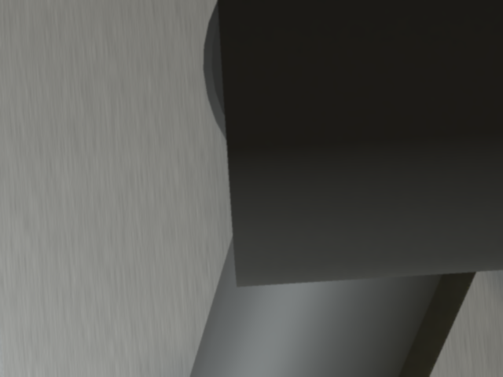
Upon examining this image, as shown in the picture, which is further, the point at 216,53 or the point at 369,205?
the point at 216,53

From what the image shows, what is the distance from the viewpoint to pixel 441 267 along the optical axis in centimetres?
55.1

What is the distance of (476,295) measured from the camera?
3.061ft

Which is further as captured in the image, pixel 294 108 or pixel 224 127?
pixel 224 127

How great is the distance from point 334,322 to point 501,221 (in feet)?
0.236

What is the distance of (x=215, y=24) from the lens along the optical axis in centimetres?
90.4

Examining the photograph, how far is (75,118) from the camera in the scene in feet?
3.074

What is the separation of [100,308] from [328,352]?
14.13 inches

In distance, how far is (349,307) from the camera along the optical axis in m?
0.571

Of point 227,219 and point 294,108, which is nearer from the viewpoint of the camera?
point 294,108

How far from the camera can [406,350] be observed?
589 mm

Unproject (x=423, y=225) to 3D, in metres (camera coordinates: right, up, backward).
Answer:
(0.046, -0.010, -0.528)

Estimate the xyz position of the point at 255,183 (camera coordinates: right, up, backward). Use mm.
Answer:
(1, 1, -518)

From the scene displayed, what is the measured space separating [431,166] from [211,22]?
0.401 metres

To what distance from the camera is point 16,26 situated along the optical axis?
93.9 centimetres

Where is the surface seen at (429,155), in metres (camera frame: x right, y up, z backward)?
(0.047, 0.009, -0.516)

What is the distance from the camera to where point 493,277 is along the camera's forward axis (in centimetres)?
93.4

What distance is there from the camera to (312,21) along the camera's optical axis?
0.519m

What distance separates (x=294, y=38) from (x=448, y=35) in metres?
0.040

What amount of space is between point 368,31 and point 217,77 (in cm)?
38.9

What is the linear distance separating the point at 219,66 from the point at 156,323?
0.418 ft
